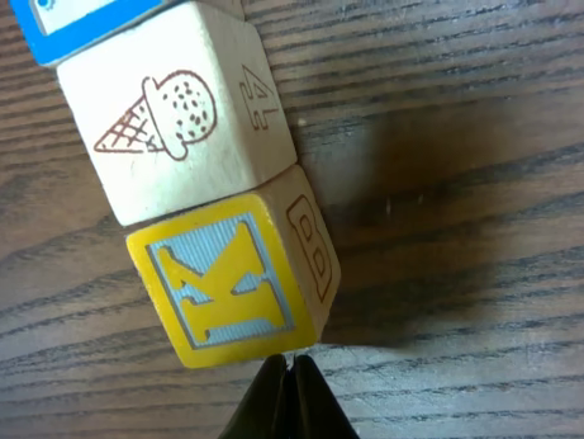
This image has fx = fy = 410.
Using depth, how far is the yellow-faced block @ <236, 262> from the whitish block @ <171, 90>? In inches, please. 1.2 inches.
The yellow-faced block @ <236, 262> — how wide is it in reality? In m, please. 0.041 meters.
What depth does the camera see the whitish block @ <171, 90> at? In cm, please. 6.9 centimeters.
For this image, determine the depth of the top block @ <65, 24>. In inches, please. 2.7 inches.
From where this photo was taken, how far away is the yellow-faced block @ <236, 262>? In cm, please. 7.6 centimeters.
